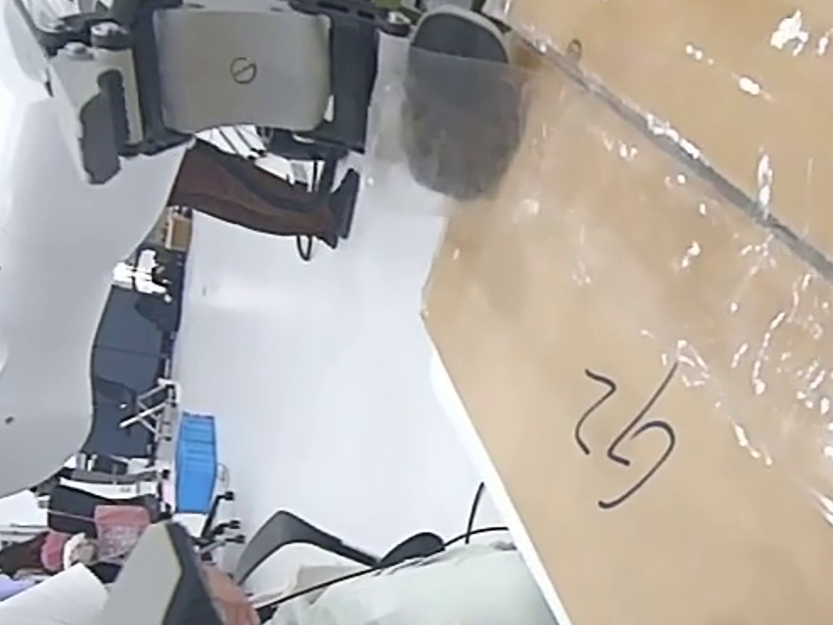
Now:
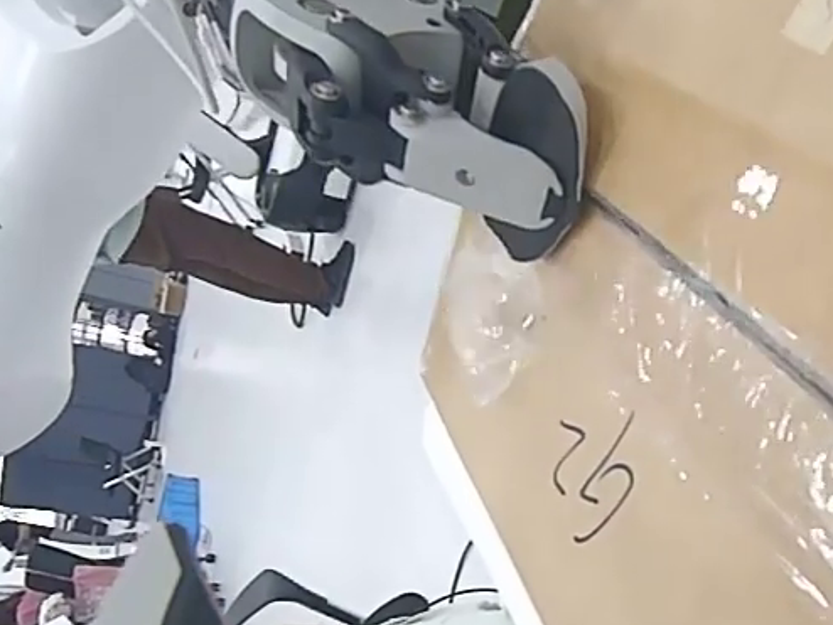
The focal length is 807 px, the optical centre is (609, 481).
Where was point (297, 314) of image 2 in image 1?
[304, 246]
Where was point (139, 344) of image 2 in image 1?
[147, 281]
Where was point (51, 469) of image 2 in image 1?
hidden
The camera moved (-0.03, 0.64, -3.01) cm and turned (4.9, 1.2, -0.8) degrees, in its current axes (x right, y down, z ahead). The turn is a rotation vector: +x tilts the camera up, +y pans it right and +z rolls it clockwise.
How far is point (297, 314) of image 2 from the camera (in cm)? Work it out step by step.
In image 1: (304, 246)
Lens distortion: small
Corrected for the turn = (304, 246) rotated by (-4.9, -1.2, 0.8) degrees = (294, 313)
Shift in x = 294 − 297 = -3 px, too small to triangulate
Depth ≈ 366.5 cm
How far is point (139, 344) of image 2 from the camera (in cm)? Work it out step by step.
In image 1: (147, 281)
Lens distortion: small
Corrected for the turn = (147, 281) rotated by (-4.9, -1.2, 0.8) degrees = (135, 344)
Shift in x = 135 − 139 = -4 px, too small to triangulate
Depth ≈ 509.2 cm
